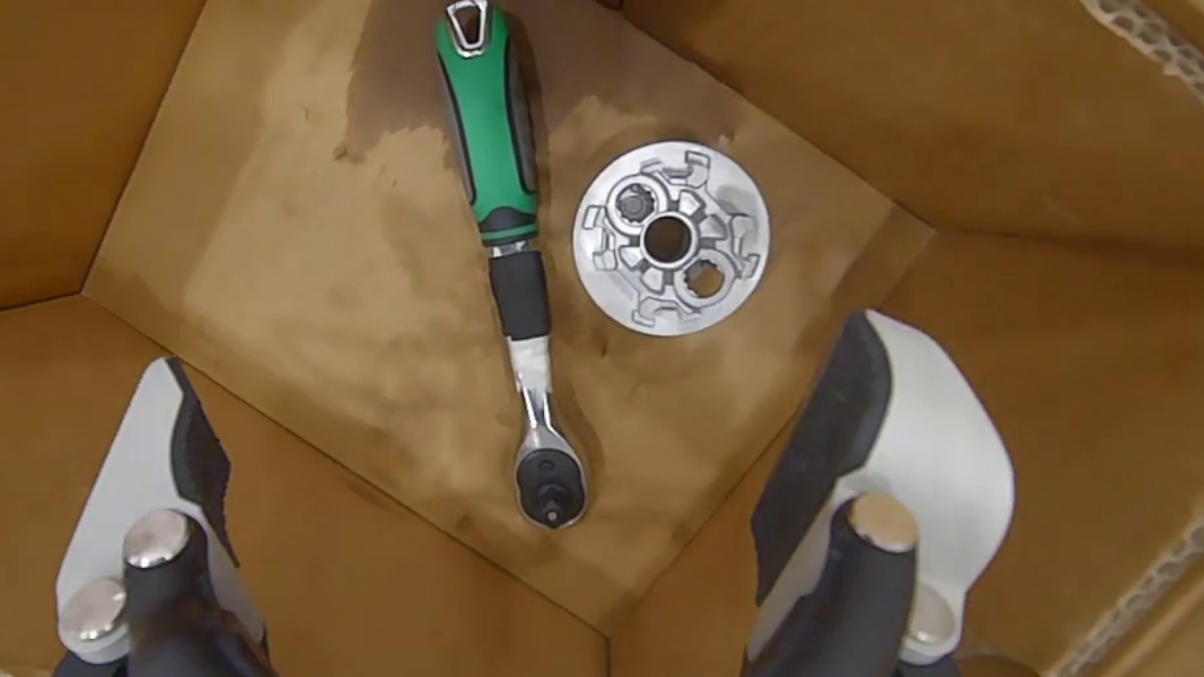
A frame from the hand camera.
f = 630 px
<question>What width must the gripper clear to close on the round silver metal disc located at column 674, row 226? No need to be exact. Say it as you would aloud.</question>
<answer>Six centimetres.</answer>
<question>camera to the round silver metal disc located at column 674, row 226 distance pls
No need to be exact. Say it as you would aloud.</question>
<answer>Nineteen centimetres.</answer>
